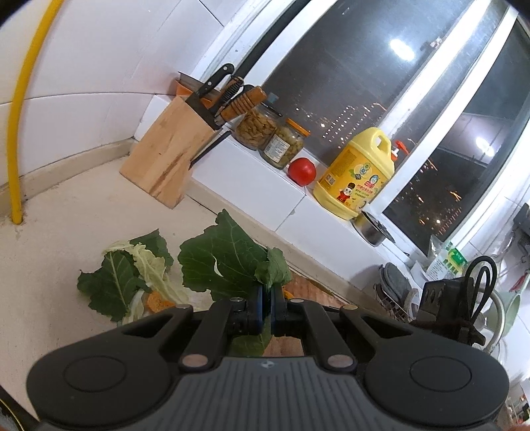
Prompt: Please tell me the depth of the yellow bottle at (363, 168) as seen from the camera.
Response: approximately 51.4 cm

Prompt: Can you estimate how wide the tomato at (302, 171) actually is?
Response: approximately 6.6 cm

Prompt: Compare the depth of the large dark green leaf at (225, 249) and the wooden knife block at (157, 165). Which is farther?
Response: the wooden knife block

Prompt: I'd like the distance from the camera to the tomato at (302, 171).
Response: approximately 56.4 cm

